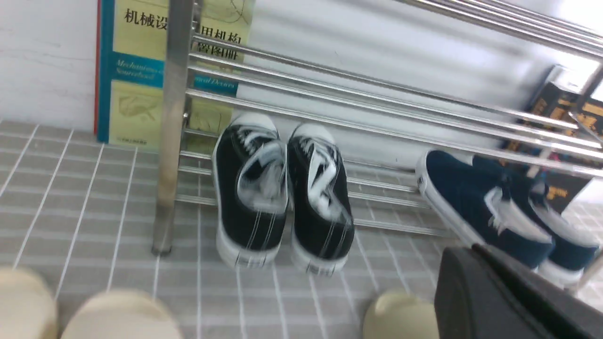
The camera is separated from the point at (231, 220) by 43.1 cm.
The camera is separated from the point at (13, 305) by 36.2 cm.
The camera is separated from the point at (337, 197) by 49.0 cm.
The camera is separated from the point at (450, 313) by 10.3 cm.
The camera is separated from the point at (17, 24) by 56.8 cm.
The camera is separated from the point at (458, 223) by 55.6 cm.
